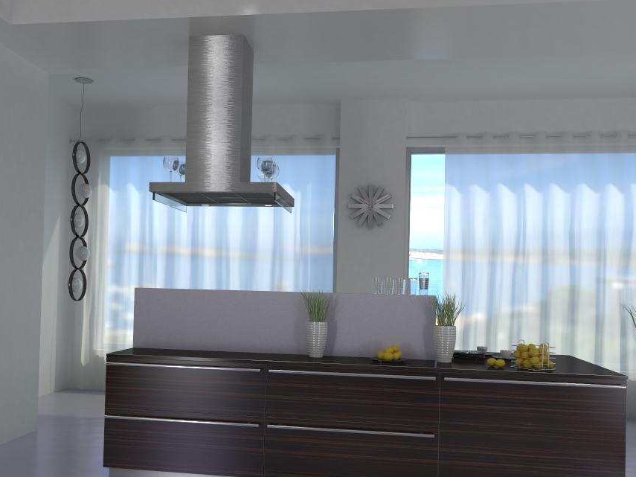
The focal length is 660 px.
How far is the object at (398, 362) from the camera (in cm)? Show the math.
Opposite edges: (371, 359), (405, 361)
True span ~ 23.1 cm
Span in pixels = sqrt((405 - 371)**2 + (361 - 359)**2) = 34 px
Depth = focal length * true span / span in pixels = 660 * 23.1 / 34 = 448.4 cm
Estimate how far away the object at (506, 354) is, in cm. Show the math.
Opposite edges: (494, 355), (515, 357)
True span ~ 15.4 cm
Span in pixels = sqrt((515 - 494)**2 + (357 - 355)**2) = 21 px
Depth = focal length * true span / span in pixels = 660 * 15.4 / 21 = 484.0 cm
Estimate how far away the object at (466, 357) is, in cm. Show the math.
Opposite edges: (453, 356), (484, 356)
True span ~ 22.8 cm
Span in pixels = 484 - 453 = 31 px
Depth = focal length * true span / span in pixels = 660 * 22.8 / 31 = 485.4 cm
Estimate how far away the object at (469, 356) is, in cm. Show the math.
Opposite edges: (453, 356), (484, 356)
True span ~ 23.0 cm
Span in pixels = 484 - 453 = 31 px
Depth = focal length * true span / span in pixels = 660 * 23.0 / 31 = 489.7 cm
